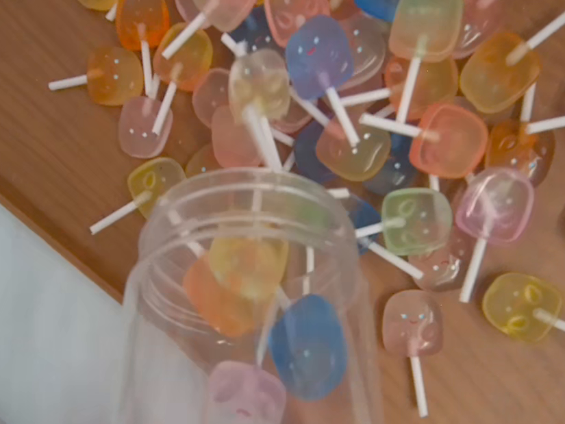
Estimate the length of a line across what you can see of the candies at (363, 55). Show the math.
Real span ≈ 2.2 cm
Edge pixels: (363, 82), (364, 17)
Span in the image = √((364 − 363)² + (82 − 17)²) = 65 px
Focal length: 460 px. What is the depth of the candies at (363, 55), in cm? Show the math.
Distance = focal length × real span / span in the image = 460 × 2.2 / 65 = 15.6 cm
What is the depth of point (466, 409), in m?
0.165
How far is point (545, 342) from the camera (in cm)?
16.0
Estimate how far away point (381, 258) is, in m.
0.169
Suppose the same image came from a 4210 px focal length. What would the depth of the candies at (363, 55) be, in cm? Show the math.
Distance = focal length × real span / span in the image = 4210 × 2.2 / 65 = 142.5 cm
